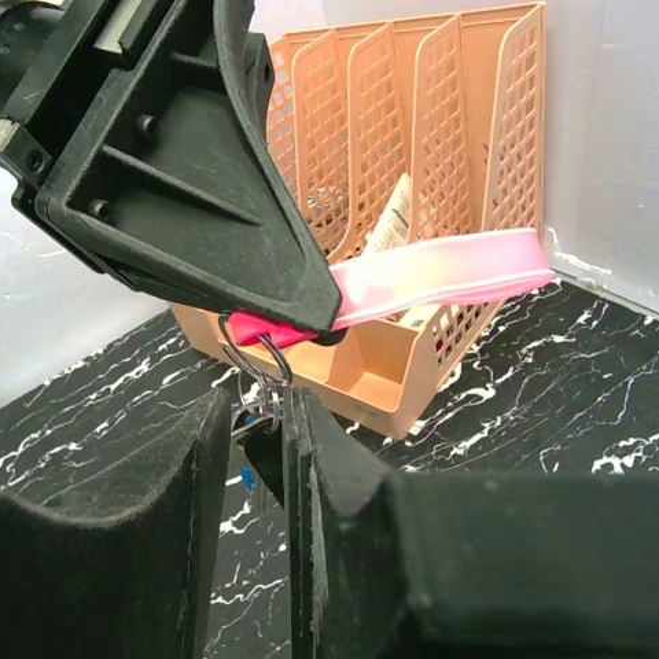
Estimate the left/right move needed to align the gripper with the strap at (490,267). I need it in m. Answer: right 0.068 m
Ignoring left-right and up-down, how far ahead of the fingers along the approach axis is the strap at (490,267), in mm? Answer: 31 mm
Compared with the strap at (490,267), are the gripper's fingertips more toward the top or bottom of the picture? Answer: bottom
